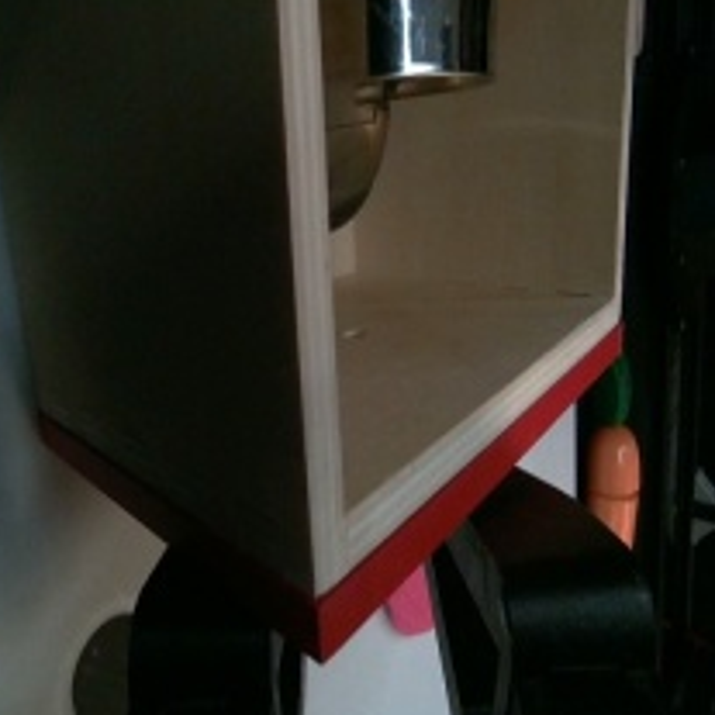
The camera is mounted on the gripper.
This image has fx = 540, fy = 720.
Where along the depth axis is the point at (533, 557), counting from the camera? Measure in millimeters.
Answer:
about 80 mm
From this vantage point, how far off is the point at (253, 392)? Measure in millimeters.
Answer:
about 64 mm
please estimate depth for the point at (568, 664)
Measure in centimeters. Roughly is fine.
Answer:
about 7 cm
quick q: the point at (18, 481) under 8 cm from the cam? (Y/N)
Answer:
N
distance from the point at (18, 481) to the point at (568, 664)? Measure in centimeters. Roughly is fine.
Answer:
about 11 cm
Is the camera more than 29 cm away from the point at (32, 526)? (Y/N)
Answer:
N
